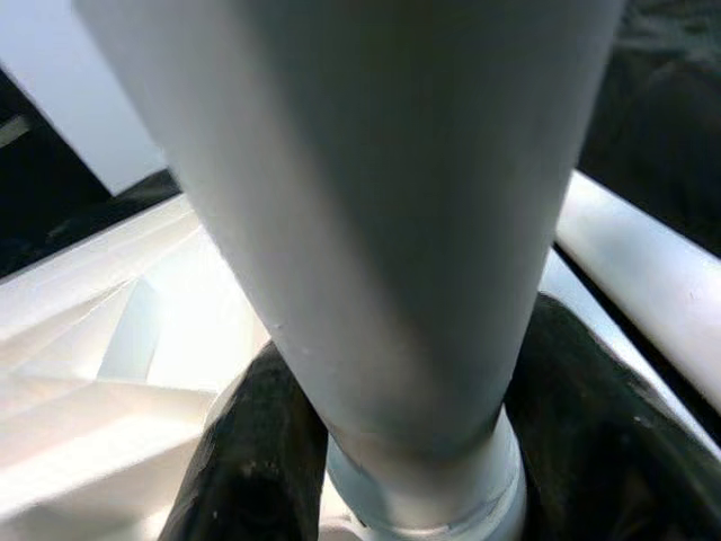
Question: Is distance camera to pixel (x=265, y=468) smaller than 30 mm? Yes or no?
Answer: no

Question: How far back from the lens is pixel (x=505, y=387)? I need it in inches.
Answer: 2.7 in

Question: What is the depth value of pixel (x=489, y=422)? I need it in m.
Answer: 0.069 m

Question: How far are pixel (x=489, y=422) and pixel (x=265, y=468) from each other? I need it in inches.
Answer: 1.3 in

